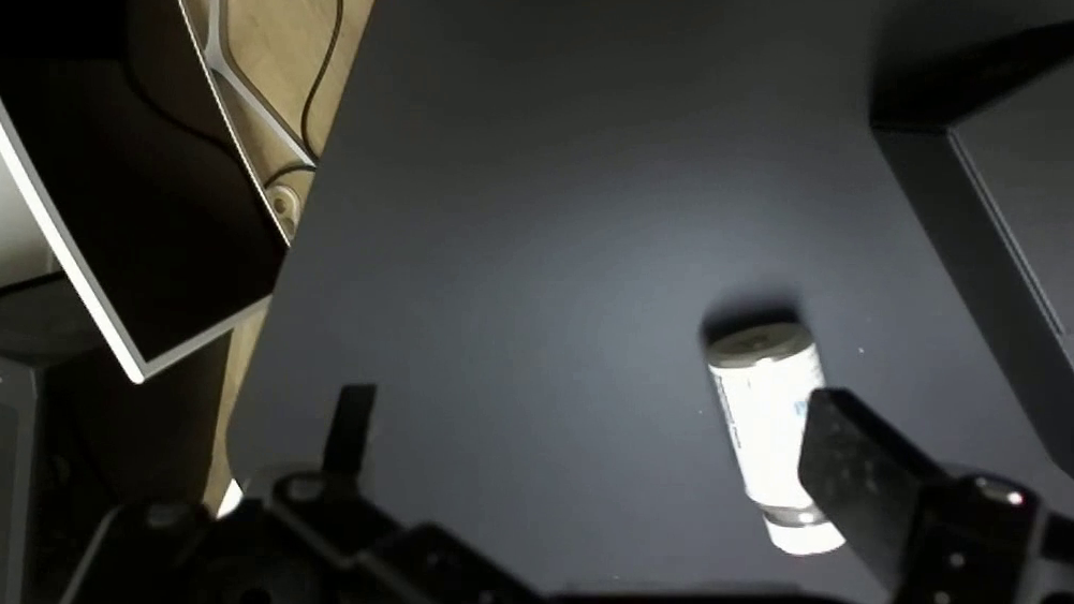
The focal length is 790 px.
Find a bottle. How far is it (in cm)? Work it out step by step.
Location: (759, 422)
Endpoints: (755, 326), (808, 554)
Size in pixels = √((808 − 755)² + (554 − 326)²) = 234 px
True size ≈ 11.2 cm
Depth = focal length × true size ÷ size in pixels = 790 × 11.2 ÷ 234 = 37.8 cm
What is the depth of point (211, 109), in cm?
126.3
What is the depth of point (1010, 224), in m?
0.277
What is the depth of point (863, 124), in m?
0.372
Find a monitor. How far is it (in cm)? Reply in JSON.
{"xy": [113, 132], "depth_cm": 99.2}
